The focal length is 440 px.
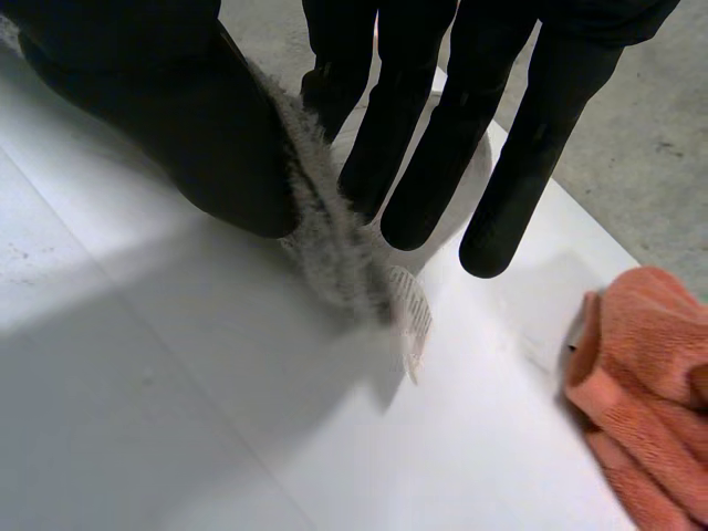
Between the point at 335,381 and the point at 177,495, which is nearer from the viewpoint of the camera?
the point at 177,495

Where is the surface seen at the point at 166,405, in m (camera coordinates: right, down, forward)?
(-0.051, 0.040, 0.120)

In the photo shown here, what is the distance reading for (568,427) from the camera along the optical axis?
0.216 metres

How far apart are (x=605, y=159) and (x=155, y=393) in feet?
1.905

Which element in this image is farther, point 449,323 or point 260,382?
point 449,323

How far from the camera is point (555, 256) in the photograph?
369 mm

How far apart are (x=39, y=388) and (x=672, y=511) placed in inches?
9.74

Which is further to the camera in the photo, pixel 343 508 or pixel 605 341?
pixel 605 341

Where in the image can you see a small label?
(412, 321)

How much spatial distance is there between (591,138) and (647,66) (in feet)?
0.300

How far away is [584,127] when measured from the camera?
1.763 ft

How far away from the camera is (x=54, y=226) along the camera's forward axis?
0.425 feet

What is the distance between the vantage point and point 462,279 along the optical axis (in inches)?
9.80

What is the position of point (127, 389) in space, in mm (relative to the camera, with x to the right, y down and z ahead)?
(-60, 35, 117)

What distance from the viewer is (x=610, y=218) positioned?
21.89 inches

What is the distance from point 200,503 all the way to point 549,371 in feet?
0.645

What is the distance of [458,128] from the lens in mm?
128

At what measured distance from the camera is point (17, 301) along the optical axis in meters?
0.115
